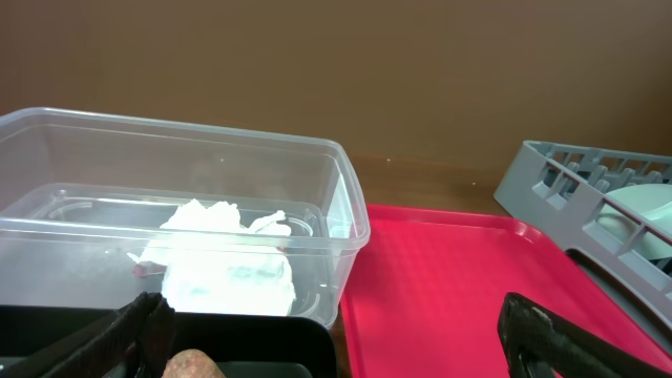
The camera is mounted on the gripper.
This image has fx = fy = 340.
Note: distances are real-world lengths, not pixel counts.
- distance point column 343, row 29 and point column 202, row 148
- roughly 30.7 cm
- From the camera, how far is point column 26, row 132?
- roughly 31.7 cm
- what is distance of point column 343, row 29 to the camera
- roughly 52.9 cm
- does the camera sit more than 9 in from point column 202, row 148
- yes
